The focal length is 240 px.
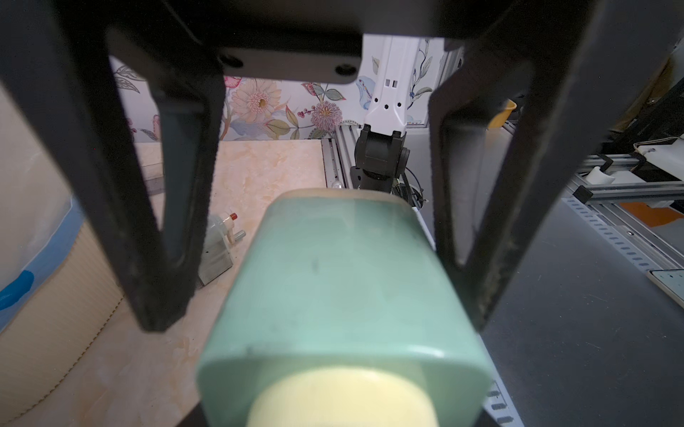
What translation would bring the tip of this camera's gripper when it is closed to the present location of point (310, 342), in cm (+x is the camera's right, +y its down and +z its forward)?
(-0.6, -2.3, -4.4)

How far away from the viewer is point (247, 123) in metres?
0.683

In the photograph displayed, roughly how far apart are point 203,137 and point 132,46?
0.088 ft

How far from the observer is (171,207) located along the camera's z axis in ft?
0.238

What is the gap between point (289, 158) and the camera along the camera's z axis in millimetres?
589

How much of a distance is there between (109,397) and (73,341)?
0.073m

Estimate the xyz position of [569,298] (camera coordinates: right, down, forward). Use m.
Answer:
(0.355, 0.130, 0.367)

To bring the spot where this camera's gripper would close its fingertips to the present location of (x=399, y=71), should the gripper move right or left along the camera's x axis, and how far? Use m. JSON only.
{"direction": "right", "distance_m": 0.083}

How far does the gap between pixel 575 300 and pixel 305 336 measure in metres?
0.495

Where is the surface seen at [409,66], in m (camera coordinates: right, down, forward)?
(0.097, -0.182, 0.329)

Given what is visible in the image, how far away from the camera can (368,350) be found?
2.03 inches

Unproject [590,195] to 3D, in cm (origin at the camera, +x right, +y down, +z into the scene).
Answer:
(54.5, -2.5, 51.8)

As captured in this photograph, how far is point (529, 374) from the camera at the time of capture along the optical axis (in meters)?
0.294

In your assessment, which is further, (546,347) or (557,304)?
(557,304)

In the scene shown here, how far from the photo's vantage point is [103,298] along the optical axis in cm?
29.5

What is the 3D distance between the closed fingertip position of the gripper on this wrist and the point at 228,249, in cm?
30.3

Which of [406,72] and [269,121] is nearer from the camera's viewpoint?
[406,72]

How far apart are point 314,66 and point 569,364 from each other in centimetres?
44.1

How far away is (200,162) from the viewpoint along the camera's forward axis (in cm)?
7.6

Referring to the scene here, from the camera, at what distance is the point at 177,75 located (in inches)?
2.51

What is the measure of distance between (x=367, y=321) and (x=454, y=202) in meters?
0.048

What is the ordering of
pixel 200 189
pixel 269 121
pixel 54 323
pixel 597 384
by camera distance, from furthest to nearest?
1. pixel 269 121
2. pixel 597 384
3. pixel 54 323
4. pixel 200 189

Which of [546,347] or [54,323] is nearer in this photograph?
[54,323]

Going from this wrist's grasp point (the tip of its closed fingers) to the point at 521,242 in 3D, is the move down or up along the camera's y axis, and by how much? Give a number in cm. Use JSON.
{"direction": "up", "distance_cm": 4.2}

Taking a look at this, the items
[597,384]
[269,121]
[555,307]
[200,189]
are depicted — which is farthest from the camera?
[269,121]

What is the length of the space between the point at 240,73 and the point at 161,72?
1.05 inches

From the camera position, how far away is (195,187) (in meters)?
0.074
